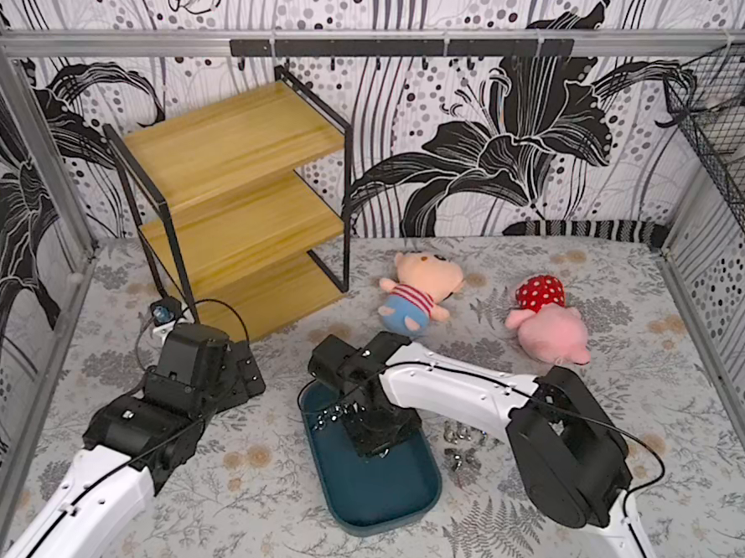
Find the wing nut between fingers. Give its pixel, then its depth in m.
(462, 458), 0.928 m
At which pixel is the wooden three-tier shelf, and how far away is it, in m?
(243, 204), 1.065 m
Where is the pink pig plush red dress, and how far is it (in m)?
(557, 333), 1.003 m
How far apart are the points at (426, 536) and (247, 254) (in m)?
0.51
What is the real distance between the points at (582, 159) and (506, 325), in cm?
35.0
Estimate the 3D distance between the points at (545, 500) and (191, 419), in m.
0.34
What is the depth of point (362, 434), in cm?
86.6
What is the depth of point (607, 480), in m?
0.58
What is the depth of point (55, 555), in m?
0.45
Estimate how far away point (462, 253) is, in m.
1.22
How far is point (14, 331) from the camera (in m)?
1.03
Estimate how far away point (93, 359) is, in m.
1.06
